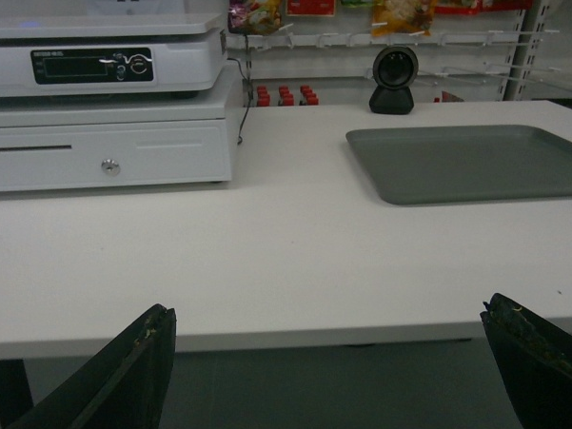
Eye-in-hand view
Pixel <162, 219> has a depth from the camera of 45.1 cm.
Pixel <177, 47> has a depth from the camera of 44.2 cm.
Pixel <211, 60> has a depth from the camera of 47.7 cm.
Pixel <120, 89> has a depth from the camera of 45.0 cm.
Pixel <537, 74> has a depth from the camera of 133.3 cm.
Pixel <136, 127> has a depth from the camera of 46.8 cm.
